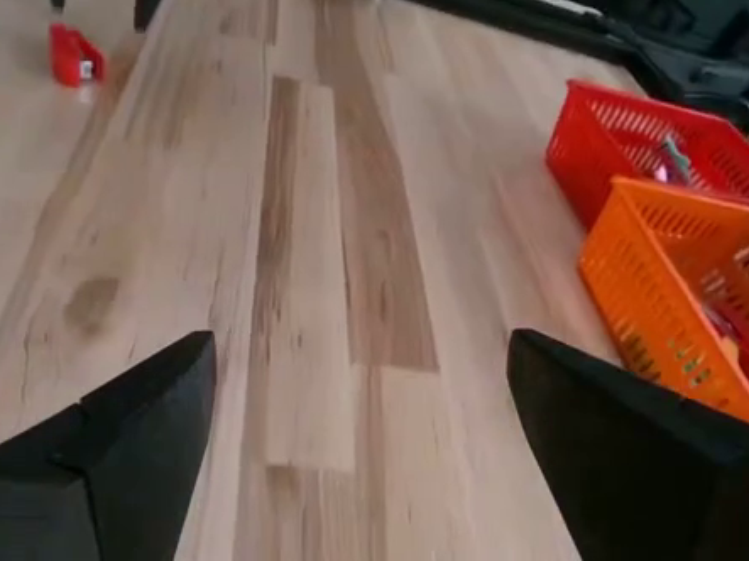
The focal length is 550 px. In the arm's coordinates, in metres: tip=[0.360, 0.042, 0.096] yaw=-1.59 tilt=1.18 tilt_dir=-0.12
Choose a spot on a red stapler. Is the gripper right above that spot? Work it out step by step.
Red stapler: pixel (78, 65)
Spot straight below the gripper: (271, 538)
Gap right in the image: about -0.132 m
Gap up in the image: about 0.228 m
Image right, in the arm's axes = (cos(yaw), sin(yaw)) = (cos(-1.59), sin(-1.59)) = (-0.019, -1.000)
Image up, in the arm's axes = (-sin(yaw), cos(yaw)) = (1.000, -0.019)
Move = gap right * image right + gap up * image up = -0.132 * (-0.019, -1.000) + 0.228 * (1.000, -0.019) = (0.231, 0.128) m
Target = tip + move = (0.360, 0.042) + (0.231, 0.128) = (0.591, 0.170) m
Distance to move = sqrt(0.231^2 + 0.128^2) = 0.264 m
Lined up (within 0.02 m)? 0.264 >= 0.02, so no
